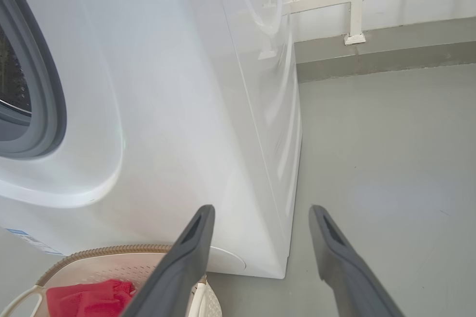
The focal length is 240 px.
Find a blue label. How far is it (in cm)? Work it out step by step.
Location: (23, 235)
Opposite edges: (11, 229), (56, 254)
Apparent size = √((56 - 11)² + (254 - 229)²) = 51 px
Physical size ≈ 10.1 cm
Distance from the camera = focal length · physical size / apparent size = 240 · 10.1 / 51 = 47.5 cm
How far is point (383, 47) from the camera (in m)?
0.731
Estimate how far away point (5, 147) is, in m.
0.290
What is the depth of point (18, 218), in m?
0.405
